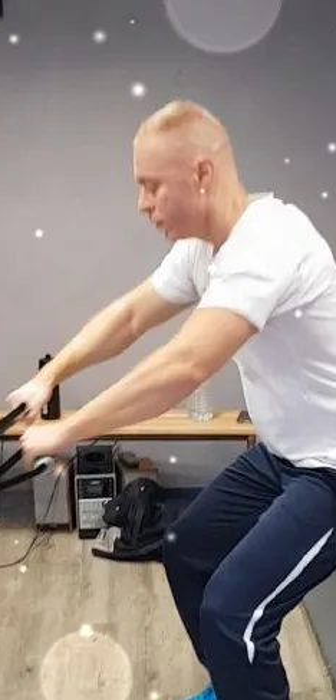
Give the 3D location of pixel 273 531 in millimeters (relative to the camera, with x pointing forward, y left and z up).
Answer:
(1923, -191, -328)

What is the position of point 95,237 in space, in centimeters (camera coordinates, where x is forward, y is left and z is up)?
(390, 26, 41)

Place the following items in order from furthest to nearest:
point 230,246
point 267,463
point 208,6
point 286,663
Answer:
point 208,6, point 286,663, point 267,463, point 230,246

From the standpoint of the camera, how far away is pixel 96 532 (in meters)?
3.75

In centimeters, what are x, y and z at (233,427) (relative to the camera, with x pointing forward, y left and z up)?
(369, -23, -27)

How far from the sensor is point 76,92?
381cm

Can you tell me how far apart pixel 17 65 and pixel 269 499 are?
221cm

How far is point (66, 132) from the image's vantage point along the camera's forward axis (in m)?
3.84

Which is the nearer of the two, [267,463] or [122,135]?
[267,463]

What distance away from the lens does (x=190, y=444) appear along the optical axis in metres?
4.04

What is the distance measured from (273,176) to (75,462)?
125cm

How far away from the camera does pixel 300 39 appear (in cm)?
381

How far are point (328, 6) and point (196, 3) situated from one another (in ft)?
1.50

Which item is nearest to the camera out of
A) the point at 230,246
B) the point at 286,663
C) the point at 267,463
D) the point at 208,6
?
the point at 230,246

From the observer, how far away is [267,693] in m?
1.94

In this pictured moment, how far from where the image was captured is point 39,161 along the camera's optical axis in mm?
3855

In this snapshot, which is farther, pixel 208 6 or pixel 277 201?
pixel 208 6

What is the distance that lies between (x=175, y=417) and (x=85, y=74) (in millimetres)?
1249

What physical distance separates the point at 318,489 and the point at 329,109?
223 cm

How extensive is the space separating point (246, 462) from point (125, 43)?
2055 mm

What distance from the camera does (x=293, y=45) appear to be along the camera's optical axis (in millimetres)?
3815

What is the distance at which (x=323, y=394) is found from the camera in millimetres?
1953
